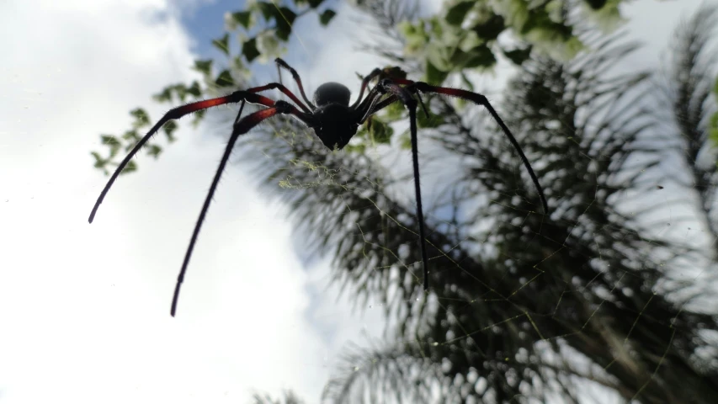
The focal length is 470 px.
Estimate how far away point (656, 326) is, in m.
0.080
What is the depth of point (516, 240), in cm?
9.7
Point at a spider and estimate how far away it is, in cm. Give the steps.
Position in the image: (324, 125)
Endpoints: (119, 166), (489, 105)
Apparent size = √((489 − 119)² + (166 − 105)²) = 375 px
True size ≈ 8.5 cm
Distance from the camera = focal length × true size ÷ apparent size = 470 × 8.5 ÷ 375 = 10.7 cm
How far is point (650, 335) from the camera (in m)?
0.079
